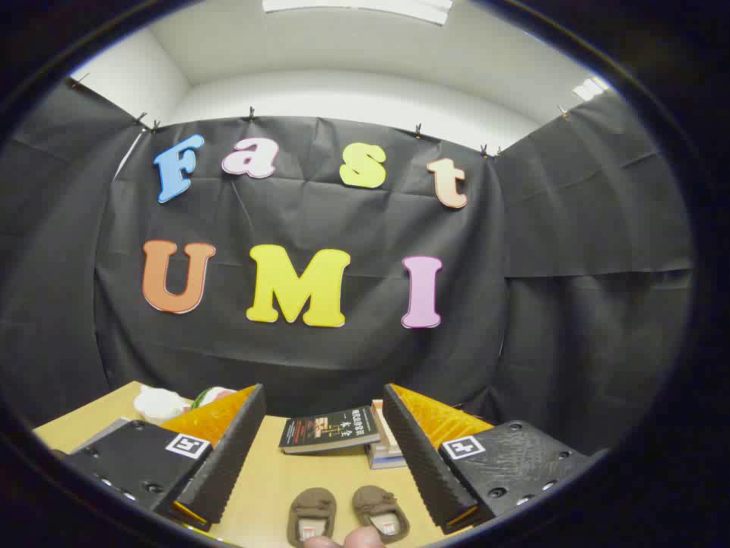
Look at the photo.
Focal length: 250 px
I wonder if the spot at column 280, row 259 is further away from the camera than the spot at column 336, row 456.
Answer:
Yes
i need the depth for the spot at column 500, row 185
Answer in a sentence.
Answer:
The depth at the spot at column 500, row 185 is 41.8 inches.
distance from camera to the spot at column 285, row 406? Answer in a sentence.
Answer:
The spot at column 285, row 406 appears at a camera distance of 29.0 inches.
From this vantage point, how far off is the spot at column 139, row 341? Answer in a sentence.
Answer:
The picture puts the spot at column 139, row 341 at a depth of 24.3 inches.
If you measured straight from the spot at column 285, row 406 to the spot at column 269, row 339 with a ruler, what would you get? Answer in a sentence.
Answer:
The distance separating the spot at column 285, row 406 and the spot at column 269, row 339 is roughly 11.8 inches.
